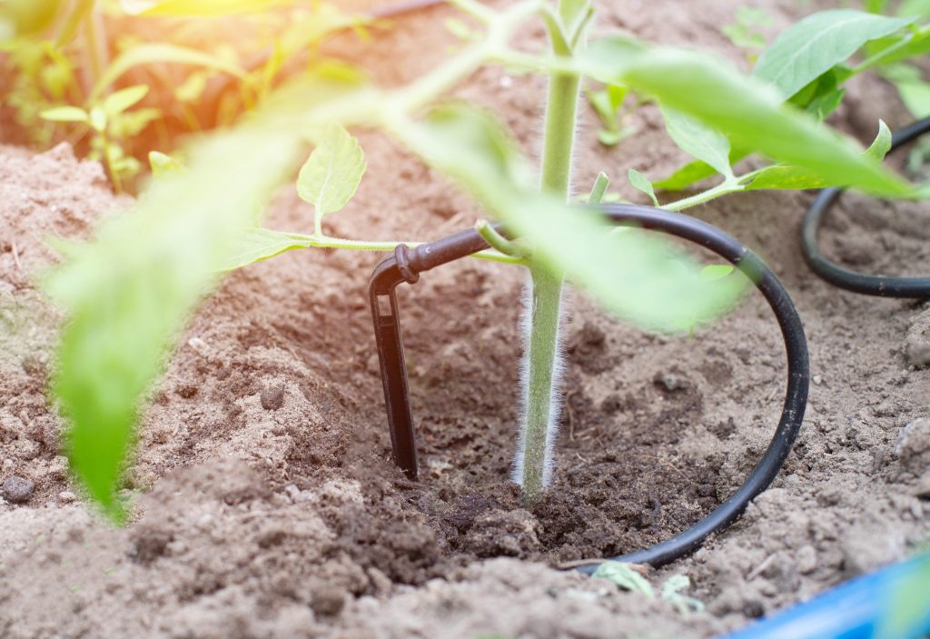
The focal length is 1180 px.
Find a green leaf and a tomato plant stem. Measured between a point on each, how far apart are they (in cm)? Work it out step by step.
Green leaf: at (161, 276), depth ≈ 21.4 cm
Tomato plant stem: at (548, 301), depth ≈ 30.3 cm
Offset in the image plane ≈ 7.7 cm
Depth offset = 30.3 - 21.4 = 8.9 cm
Total distance = sqrt(offset in the image plane^2 + depth offset^2) = sqrt(7.7^2 + 8.9^2) = 11.8 cm
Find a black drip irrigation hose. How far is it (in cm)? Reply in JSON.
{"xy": [618, 215], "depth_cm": 27.3}
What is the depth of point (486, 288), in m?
0.418
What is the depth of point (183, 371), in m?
0.339
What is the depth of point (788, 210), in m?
0.429
